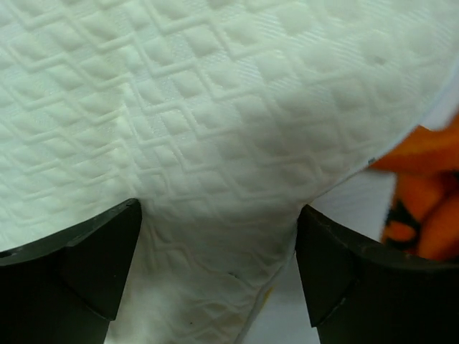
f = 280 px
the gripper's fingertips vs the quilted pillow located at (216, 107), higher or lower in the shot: lower
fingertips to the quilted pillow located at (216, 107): 6.0cm
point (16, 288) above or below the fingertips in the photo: below
